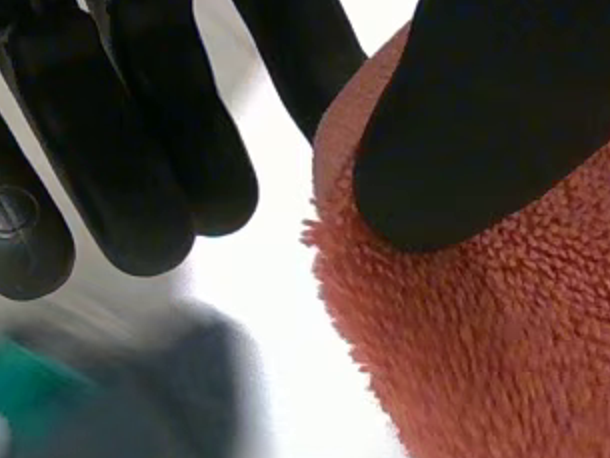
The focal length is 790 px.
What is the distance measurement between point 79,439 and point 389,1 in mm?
367

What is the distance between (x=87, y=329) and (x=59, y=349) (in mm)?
22

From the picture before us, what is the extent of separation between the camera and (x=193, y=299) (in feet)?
1.696

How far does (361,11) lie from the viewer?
588mm

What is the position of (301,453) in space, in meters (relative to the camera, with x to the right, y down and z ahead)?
(-0.002, 0.100, 0.345)

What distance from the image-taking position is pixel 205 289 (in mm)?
517

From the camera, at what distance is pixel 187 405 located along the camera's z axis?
35.8cm

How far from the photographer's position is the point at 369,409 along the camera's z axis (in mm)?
330

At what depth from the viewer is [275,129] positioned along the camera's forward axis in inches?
23.22

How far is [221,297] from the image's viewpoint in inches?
19.37

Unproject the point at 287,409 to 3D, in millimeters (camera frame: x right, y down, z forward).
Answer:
(-9, 86, 372)

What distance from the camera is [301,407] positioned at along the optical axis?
365mm

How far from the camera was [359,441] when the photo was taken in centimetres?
32.2

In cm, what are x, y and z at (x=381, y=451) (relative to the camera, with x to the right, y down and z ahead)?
(3.0, 8.9, 31.1)
